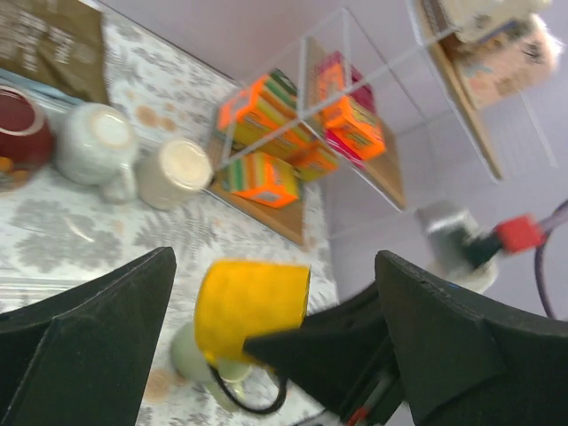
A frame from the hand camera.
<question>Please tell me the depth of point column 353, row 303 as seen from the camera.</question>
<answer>25.0 cm</answer>
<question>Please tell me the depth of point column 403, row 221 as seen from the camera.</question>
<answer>81.7 cm</answer>
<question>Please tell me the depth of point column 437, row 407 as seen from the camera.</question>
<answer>9.3 cm</answer>
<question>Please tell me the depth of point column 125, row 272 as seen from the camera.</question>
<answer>11.1 cm</answer>
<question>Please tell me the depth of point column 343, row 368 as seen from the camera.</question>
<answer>23.2 cm</answer>
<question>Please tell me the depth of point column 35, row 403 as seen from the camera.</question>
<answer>6.8 cm</answer>
